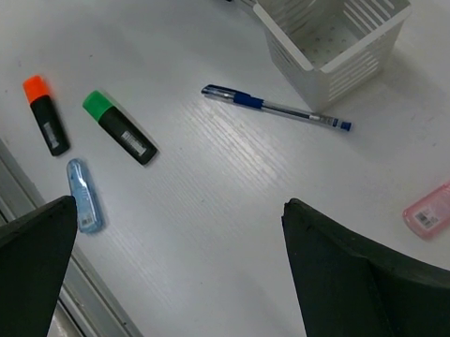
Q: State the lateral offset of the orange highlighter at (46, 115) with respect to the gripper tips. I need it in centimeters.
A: left 16.8 cm
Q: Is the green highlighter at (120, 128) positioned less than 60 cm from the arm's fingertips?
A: yes
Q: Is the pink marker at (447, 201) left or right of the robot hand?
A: right
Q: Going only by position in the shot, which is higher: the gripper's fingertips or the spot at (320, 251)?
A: the gripper's fingertips
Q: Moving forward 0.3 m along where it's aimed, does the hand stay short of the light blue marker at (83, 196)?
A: no
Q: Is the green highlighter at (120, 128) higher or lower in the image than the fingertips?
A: higher
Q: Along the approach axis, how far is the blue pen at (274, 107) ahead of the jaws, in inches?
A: 7.4 in
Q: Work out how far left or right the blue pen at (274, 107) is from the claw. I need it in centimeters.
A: right 8.4 cm
